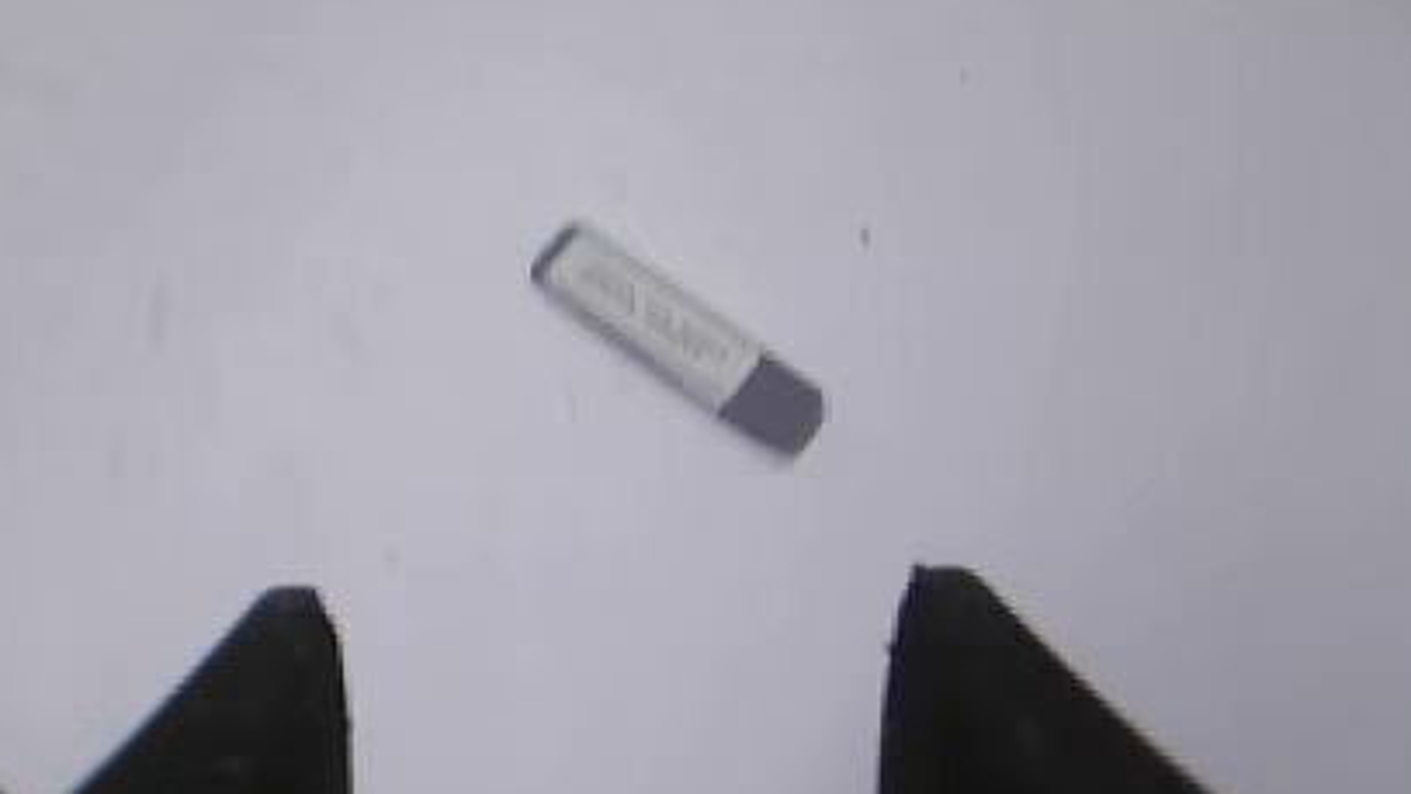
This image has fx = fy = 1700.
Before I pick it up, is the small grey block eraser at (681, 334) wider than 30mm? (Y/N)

N

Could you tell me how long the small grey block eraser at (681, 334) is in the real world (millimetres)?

66mm

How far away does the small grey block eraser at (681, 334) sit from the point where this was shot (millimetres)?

332mm

